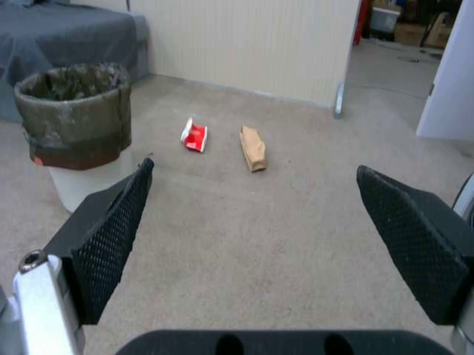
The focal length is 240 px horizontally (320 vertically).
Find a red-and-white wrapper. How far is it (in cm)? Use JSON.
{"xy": [193, 136], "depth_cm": 100.6}
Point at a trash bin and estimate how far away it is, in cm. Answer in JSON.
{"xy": [73, 107], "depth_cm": 53.3}
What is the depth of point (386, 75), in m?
2.139
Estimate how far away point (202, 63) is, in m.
1.541
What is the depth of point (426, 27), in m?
3.799
